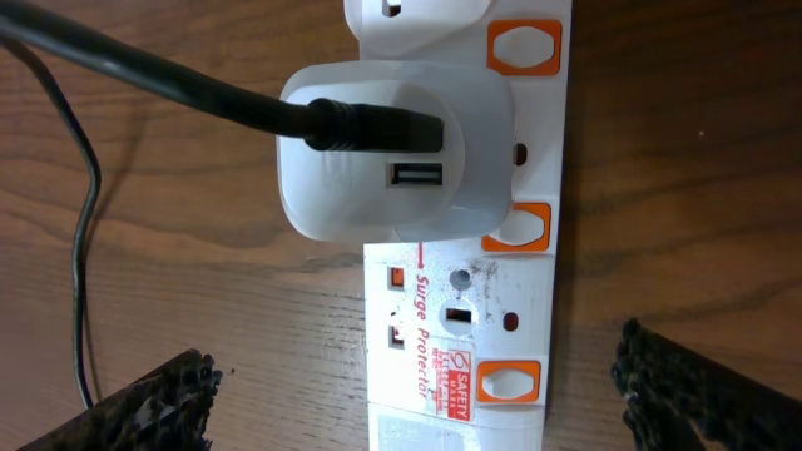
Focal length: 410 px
Query: Is the pointing axis of your fingers within 1 centimeter of the narrow white power strip? Reply YES or NO.
Result: NO
Query: Along the line the hand is pointing, how far ahead of the fingertips does the white adapter seen at (x=380, y=196) lie (cm)?
Result: 2.6 centimeters
Query: Exercise: find the lateral displacement from the fingertips to the white adapter seen at (x=380, y=196). [cm]
Result: 0.4 centimeters left
Query: Tell me whether the jaws would still fall short of the narrow white power strip once pushed 2 centimeters along their axis. Reply YES or NO.
Result: YES
